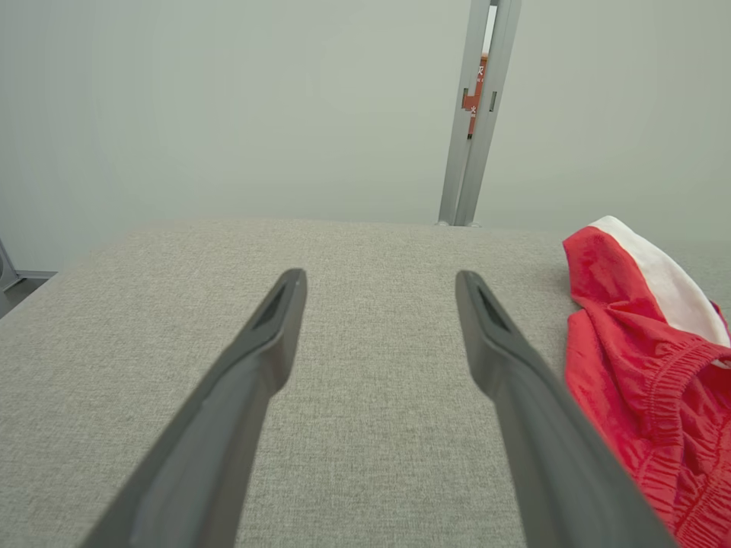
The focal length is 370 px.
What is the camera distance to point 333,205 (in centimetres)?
77.1

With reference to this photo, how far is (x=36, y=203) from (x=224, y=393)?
0.97 metres

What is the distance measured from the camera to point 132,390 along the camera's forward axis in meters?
0.24

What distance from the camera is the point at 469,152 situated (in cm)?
71.5

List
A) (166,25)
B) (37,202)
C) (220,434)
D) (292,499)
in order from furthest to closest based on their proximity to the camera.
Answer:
(37,202) → (166,25) → (292,499) → (220,434)

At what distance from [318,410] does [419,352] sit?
83 mm

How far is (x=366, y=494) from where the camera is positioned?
0.19m

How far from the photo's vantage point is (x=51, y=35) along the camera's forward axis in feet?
1.97

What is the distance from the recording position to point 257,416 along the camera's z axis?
7.4 centimetres

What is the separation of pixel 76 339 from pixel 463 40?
676 millimetres

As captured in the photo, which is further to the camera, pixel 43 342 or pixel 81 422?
pixel 43 342

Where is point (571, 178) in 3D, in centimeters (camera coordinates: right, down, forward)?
(41.9, -19.4, 73.8)

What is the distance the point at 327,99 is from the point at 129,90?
1.167 ft

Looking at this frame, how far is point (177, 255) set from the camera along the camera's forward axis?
383 mm

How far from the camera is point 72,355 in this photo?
0.863 ft

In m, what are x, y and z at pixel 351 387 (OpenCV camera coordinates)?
(-0.008, 0.073, 0.243)

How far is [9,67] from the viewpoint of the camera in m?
0.62

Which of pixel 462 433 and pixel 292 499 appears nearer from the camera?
pixel 292 499

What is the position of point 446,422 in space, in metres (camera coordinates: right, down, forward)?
(0.049, 0.089, 0.224)

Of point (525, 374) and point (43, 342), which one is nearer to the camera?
point (525, 374)

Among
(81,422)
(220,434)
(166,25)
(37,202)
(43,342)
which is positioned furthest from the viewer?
(37,202)

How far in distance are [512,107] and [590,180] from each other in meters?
0.23

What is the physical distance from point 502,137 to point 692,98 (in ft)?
1.17
